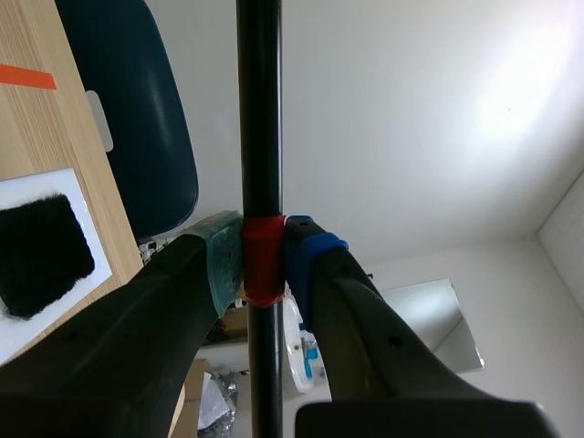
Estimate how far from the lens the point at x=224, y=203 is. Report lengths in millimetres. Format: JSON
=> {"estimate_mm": 1877}
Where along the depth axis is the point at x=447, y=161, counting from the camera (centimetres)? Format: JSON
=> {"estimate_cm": 183.5}
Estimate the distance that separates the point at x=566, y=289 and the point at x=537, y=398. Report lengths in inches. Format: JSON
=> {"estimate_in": 29.5}
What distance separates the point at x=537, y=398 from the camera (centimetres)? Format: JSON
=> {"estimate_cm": 211.9}
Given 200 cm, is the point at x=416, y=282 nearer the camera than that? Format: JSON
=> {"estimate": false}
